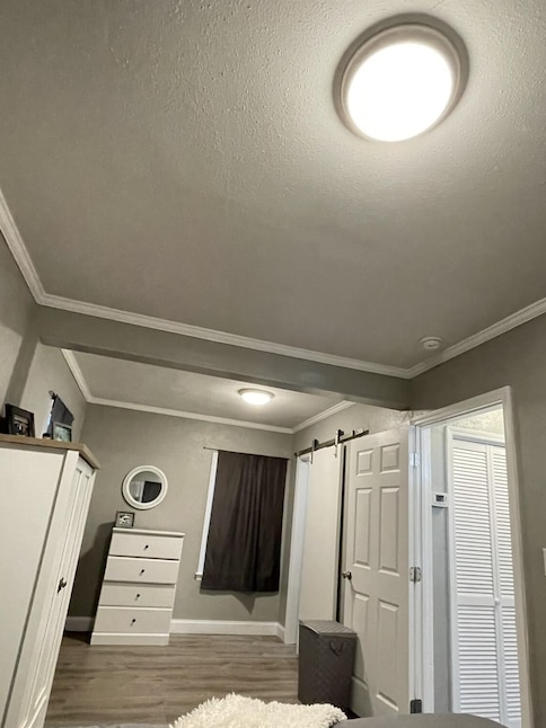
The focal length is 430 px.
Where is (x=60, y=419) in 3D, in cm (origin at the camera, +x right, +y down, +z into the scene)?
(-176, 47, 358)

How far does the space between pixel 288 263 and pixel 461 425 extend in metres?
1.99

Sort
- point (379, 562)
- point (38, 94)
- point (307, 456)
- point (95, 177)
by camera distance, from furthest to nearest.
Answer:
point (307, 456) > point (379, 562) > point (95, 177) > point (38, 94)

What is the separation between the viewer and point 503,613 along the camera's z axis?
113 inches

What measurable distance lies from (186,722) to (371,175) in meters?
1.81

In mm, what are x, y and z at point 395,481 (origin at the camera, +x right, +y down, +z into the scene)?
(881, 851, 3008)

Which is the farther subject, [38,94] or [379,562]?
[379,562]

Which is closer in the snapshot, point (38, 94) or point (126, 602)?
point (38, 94)

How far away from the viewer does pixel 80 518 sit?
2.29m

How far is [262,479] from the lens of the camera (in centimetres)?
537

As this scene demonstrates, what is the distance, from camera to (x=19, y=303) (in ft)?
7.81

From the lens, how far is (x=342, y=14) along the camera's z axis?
111 cm

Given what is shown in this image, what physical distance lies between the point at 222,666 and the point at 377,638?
164 cm

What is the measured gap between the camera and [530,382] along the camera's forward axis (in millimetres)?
2189

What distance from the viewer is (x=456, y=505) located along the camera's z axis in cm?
298

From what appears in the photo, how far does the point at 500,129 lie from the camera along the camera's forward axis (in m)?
1.33

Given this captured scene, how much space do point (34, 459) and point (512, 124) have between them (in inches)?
81.8

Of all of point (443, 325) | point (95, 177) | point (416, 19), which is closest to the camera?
point (416, 19)

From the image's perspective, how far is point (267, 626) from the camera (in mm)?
4905

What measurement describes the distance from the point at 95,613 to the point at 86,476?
3.04 meters

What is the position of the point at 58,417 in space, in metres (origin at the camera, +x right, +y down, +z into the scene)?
(-1.75, 0.45, 3.52)

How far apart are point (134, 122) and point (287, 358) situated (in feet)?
6.04
